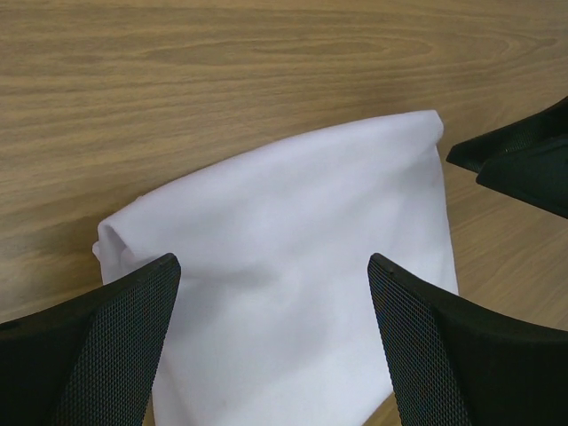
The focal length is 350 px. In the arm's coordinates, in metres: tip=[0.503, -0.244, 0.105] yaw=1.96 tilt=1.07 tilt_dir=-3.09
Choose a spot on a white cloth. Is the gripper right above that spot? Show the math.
White cloth: pixel (272, 230)
Spot straight below the gripper: (240, 259)
Gap right in the image ≈ 0.019 m
Gap up in the image ≈ 0.016 m
Image right, in the arm's axes = (cos(yaw), sin(yaw)) = (cos(1.96), sin(1.96)) = (-0.379, 0.925)
Image up, in the arm's axes = (-sin(yaw), cos(yaw)) = (-0.925, -0.379)
Move = gap right * image right + gap up * image up = 0.019 * (-0.379, 0.925) + 0.016 * (-0.925, -0.379) = (-0.022, 0.012) m
Target = tip + move = (0.503, -0.244) + (-0.022, 0.012) = (0.481, -0.232) m
Distance to move = sqrt((-0.022)^2 + 0.012^2) = 0.025 m
Lined up (within 0.02 m)? 0.025 >= 0.02, so no
